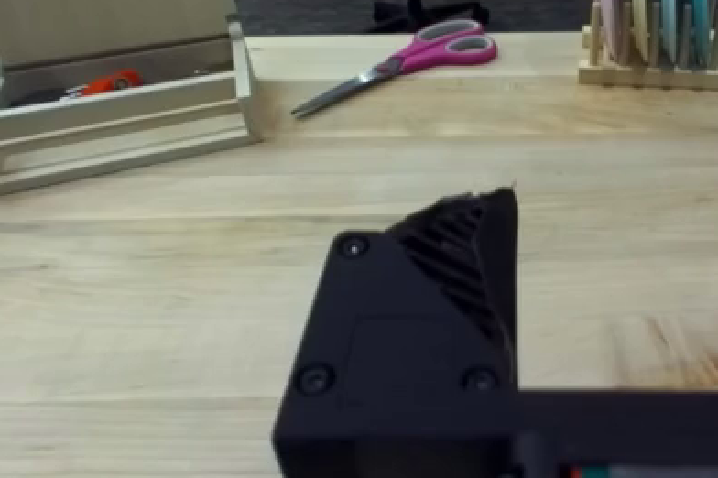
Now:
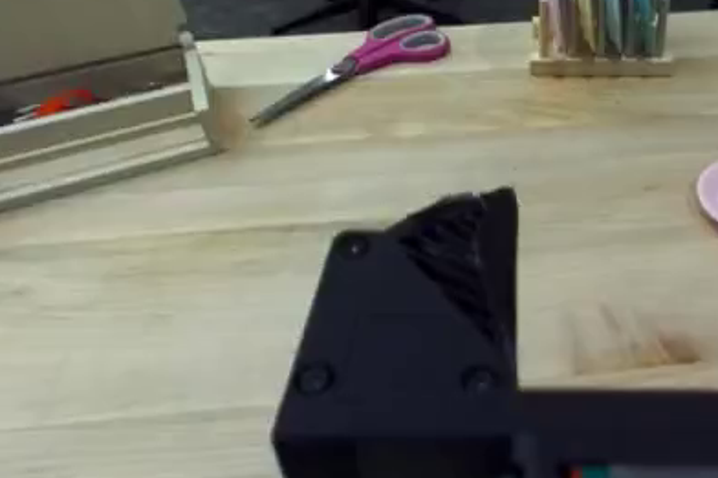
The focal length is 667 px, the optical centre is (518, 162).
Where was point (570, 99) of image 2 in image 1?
[619, 108]
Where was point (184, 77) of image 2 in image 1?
[229, 66]
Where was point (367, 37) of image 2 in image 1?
[413, 39]
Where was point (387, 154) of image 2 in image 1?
[427, 152]
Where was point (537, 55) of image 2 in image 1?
[586, 63]
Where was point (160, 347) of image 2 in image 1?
[181, 330]
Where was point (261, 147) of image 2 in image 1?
[300, 139]
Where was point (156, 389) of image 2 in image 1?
[173, 372]
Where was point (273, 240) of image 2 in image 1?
[305, 230]
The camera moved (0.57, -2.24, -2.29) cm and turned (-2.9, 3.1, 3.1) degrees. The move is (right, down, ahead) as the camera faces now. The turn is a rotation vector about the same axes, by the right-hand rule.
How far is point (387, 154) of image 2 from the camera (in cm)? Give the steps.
Match in image 1: (427, 152)
Lens distortion: small
Without the rotation = (427, 152) rotated by (2.9, -3.1, -3.1) degrees = (388, 124)
Shift in y = 124 - 154 = -30 px
Pixels from centre = 124 - 162 = -38 px
Depth = (focal length * move down - pixels from centre * move ahead) / shift = (667 * (-2.24) - (-38) * (-2.29)) / (-30) = (-1494.08 - 87.02) / (-30) = -1581.1 / (-30) = 52.7 cm
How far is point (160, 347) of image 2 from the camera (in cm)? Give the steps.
Match in image 1: (181, 330)
Lens distortion: small
Without the rotation = (181, 330) rotated by (2.9, -3.1, -3.1) degrees = (148, 318)
Shift in y = 318 - 347 = -29 px
Pixels from centre = 318 - 162 = 156 px
Depth = (focal length * move down - pixels from centre * move ahead) / shift = (667 * (-2.24) - 156 * (-2.29)) / (-29) = (-1494.08 - (-357.24)) / (-29) = -1136.84 / (-29) = 39.2 cm
